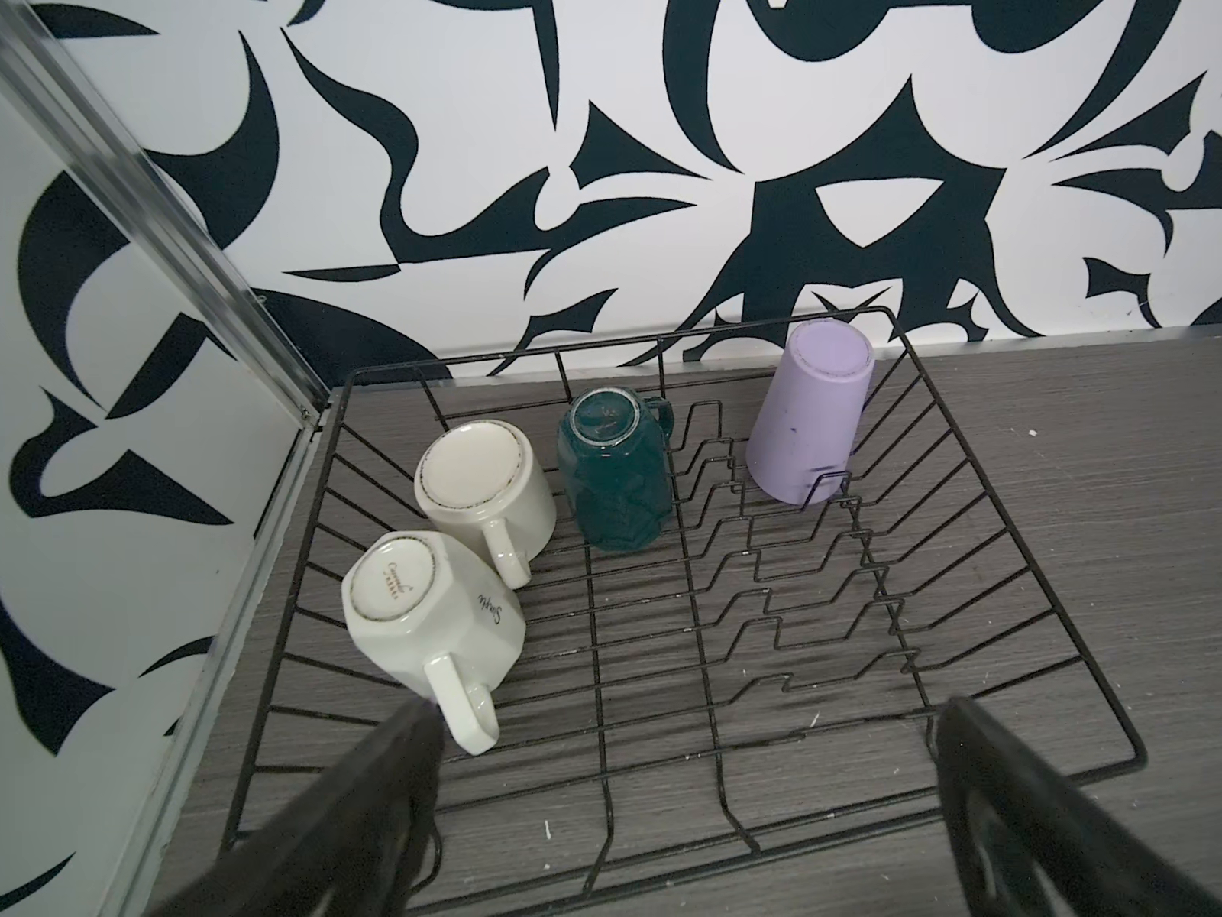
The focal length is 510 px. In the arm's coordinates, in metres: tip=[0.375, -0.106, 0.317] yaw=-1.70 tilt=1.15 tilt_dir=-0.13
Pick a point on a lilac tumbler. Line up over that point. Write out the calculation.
Lilac tumbler: pixel (807, 414)
Spot straight below the gripper: (677, 840)
Error right in the picture ≈ 0.096 m
Error up in the picture ≈ 0.231 m
Picture right, in the arm's axes = (cos(yaw), sin(yaw)) = (cos(-1.70), sin(-1.70)) = (-0.129, -0.992)
Picture up, in the arm's axes = (-sin(yaw), cos(yaw)) = (0.992, -0.129)
Move = error right × picture right + error up × picture up = 0.096 × (-0.129, -0.992) + 0.231 × (0.992, -0.129) = (0.217, -0.125) m
Goal = tip + move = (0.375, -0.106) + (0.217, -0.125) = (0.592, -0.231) m
Distance to move = √(0.217² + (-0.125)²) = 0.250 m
Lined up before the move (within 0.02 m)? 0.250 ≥ 0.02, so no
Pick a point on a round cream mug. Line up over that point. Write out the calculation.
Round cream mug: pixel (483, 490)
Spot straight below the gripper: (677, 840)
Error right in the picture ≈ -0.129 m
Error up in the picture ≈ 0.171 m
Picture right, in the arm's axes = (cos(yaw), sin(yaw)) = (cos(-1.70), sin(-1.70)) = (-0.129, -0.992)
Picture up, in the arm's axes = (-sin(yaw), cos(yaw)) = (0.992, -0.129)
Move = error right × picture right + error up × picture up = -0.129 × (-0.129, -0.992) + 0.171 × (0.992, -0.129) = (0.186, 0.106) m
Goal = tip + move = (0.375, -0.106) + (0.186, 0.106) = (0.561, 0.000) m
Distance to move = √(0.186² + 0.106²) = 0.214 m
Lined up before the move (within 0.02 m)? 0.214 ≥ 0.02, so no
